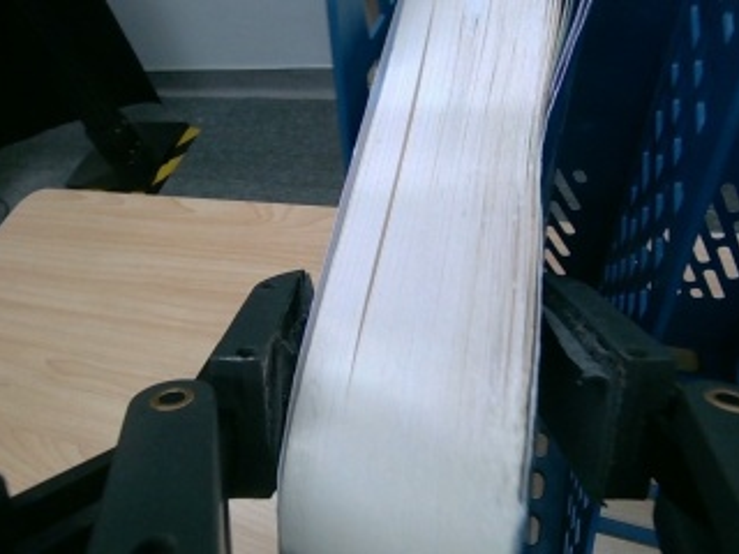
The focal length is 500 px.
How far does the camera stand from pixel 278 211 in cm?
45.0

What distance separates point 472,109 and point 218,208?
0.406 meters

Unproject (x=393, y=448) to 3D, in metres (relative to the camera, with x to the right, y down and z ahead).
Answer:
(0.003, 0.024, 0.071)

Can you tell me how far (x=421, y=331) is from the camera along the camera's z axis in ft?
0.254

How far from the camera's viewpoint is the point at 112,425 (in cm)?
35.5

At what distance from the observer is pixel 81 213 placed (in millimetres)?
498

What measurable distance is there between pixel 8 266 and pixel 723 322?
0.577 metres

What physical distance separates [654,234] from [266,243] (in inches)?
13.00

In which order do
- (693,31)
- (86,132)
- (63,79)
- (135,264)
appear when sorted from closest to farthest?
(693,31) < (135,264) < (63,79) < (86,132)

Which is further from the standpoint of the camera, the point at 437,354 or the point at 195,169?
the point at 195,169

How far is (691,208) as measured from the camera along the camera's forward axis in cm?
11.2

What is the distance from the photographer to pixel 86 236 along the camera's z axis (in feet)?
1.565

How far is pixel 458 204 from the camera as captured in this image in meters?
0.086

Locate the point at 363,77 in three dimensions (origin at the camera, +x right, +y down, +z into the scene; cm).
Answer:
(-0.1, -4.9, 12.3)

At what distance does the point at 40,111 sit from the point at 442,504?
1796 millimetres

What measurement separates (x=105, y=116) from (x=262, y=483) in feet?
5.238

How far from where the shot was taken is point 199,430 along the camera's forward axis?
0.198 ft

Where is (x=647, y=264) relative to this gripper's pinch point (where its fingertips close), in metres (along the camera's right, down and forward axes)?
(0.075, -0.012, 0.038)

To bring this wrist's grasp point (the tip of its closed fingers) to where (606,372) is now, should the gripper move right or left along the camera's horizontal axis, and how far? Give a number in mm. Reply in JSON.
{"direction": "right", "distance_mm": 25}

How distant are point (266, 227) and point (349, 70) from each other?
34.6cm

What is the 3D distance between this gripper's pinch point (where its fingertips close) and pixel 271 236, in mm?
337

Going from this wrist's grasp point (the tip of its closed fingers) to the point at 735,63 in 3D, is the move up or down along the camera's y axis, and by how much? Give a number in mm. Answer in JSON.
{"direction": "up", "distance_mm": 51}

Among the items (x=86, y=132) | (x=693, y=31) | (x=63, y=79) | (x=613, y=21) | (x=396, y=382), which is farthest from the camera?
(x=86, y=132)

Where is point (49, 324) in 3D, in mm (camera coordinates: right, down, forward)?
(-270, 40, 422)

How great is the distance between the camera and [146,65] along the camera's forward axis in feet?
5.522

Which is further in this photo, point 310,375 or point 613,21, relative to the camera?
point 613,21

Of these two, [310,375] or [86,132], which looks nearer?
[310,375]
